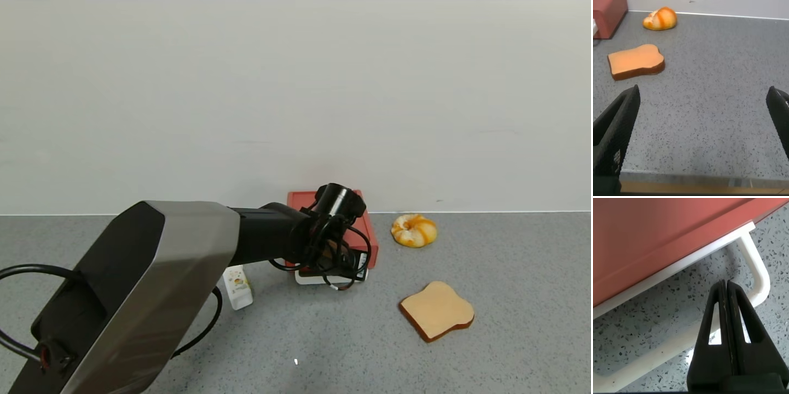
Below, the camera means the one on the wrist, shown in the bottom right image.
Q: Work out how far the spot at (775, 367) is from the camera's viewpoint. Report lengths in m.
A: about 0.062 metres
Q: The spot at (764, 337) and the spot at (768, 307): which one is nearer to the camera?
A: the spot at (764, 337)
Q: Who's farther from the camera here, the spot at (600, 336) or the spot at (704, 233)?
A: the spot at (600, 336)
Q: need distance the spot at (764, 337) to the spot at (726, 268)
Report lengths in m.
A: about 0.101 metres
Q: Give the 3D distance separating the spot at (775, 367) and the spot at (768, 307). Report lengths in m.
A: about 0.119 metres
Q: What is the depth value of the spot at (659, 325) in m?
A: about 0.163 metres
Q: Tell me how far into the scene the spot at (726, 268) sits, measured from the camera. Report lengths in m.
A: about 0.164 metres
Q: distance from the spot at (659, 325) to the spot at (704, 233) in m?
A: about 0.100 metres
